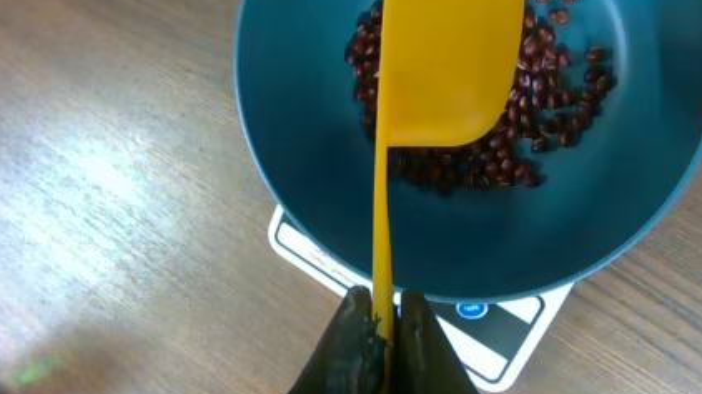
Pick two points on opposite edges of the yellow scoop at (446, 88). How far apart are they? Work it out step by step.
Actual size ≈ 3.1 cm
Endpoints: (380, 82), (508, 94)
Size in pixels = √((508 - 380)² + (94 - 82)²) = 129 px
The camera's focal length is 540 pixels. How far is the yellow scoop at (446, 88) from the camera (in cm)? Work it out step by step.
Depth = focal length × actual size / size in pixels = 540 × 3.1 / 129 = 13.0 cm
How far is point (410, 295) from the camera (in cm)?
8.9
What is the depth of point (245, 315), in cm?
33.3
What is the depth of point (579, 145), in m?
0.226
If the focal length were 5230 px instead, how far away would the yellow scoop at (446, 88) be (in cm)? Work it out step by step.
Depth = focal length × actual size / size in pixels = 5230 × 3.1 / 129 = 125.7 cm
